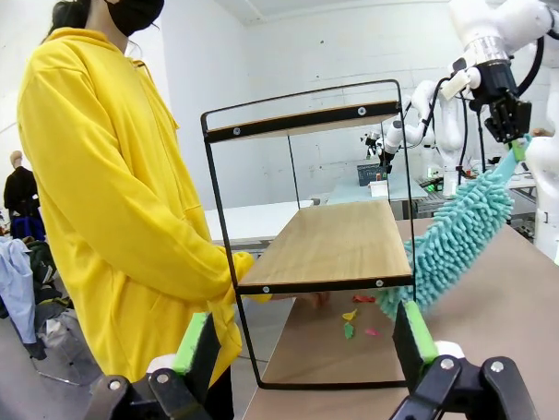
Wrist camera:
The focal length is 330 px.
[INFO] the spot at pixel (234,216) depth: 1.64 meters.
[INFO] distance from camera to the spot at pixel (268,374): 0.44 meters.
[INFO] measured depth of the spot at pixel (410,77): 3.13 meters.
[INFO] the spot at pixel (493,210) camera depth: 0.42 meters.
